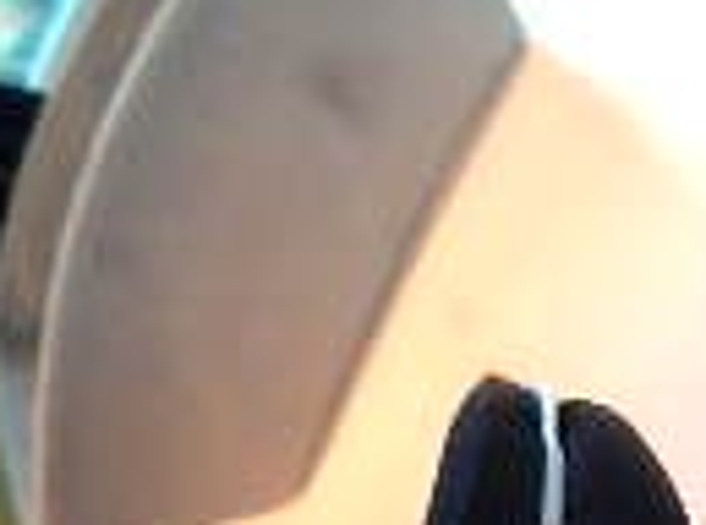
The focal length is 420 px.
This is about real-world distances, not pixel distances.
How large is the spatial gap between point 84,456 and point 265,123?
153 millimetres

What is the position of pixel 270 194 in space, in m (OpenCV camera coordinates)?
(-0.033, -0.028, 0.173)

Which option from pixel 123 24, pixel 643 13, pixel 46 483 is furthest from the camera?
pixel 123 24

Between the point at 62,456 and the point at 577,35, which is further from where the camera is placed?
the point at 577,35

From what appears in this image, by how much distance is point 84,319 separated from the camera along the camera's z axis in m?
0.137

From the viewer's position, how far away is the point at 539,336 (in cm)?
19.4

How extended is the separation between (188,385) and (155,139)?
0.105 metres

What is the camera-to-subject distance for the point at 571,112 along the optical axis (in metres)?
0.210

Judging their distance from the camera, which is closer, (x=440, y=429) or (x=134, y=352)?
(x=134, y=352)

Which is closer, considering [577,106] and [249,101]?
[249,101]

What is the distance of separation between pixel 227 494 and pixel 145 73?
0.698 feet

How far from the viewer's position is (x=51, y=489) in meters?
0.141

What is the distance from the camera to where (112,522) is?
0.166 m

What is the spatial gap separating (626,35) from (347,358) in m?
0.248

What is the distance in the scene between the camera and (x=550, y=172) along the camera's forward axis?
0.690ft

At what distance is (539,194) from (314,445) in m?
0.202

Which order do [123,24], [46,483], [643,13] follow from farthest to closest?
[123,24], [643,13], [46,483]

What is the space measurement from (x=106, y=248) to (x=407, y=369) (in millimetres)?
166

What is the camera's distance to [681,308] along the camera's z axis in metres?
0.155

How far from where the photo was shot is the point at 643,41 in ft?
0.628

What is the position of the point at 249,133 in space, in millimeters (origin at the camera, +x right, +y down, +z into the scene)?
(-38, -48, 155)

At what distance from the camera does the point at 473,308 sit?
0.220m

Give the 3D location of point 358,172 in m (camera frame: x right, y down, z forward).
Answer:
(0.002, -0.042, 0.199)
